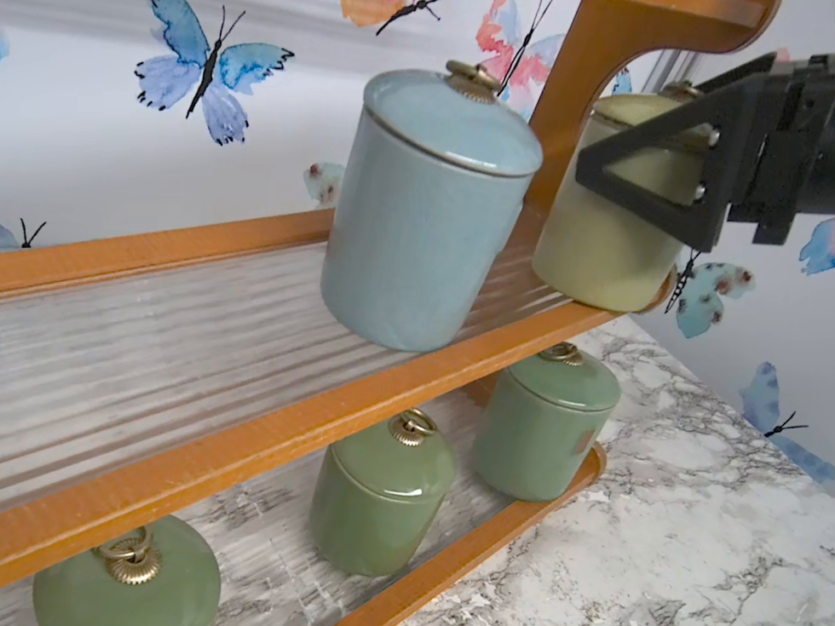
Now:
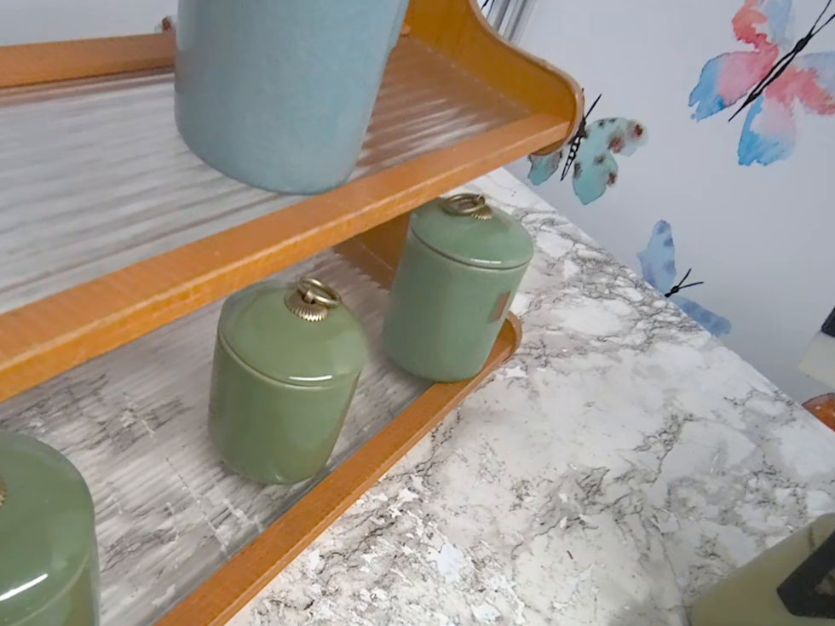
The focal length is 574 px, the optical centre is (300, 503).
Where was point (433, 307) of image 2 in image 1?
[519, 436]
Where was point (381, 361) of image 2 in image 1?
[468, 473]
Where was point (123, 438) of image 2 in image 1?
[237, 516]
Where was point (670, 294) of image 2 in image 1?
[770, 434]
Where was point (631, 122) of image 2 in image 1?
[739, 268]
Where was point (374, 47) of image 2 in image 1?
[483, 253]
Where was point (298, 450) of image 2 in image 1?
[385, 548]
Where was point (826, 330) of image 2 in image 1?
moved
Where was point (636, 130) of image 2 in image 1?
[744, 276]
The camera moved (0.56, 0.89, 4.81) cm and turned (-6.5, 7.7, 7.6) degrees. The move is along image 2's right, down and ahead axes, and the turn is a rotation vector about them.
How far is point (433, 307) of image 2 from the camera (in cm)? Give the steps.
Same point in image 1: (519, 436)
Lens distortion: small, but non-square pixels can throw off triangulation
Estimated depth ≈ 35.4 cm
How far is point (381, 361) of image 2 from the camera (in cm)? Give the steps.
Same point in image 1: (468, 473)
Lens distortion: small, but non-square pixels can throw off triangulation
Estimated depth ≈ 42.5 cm
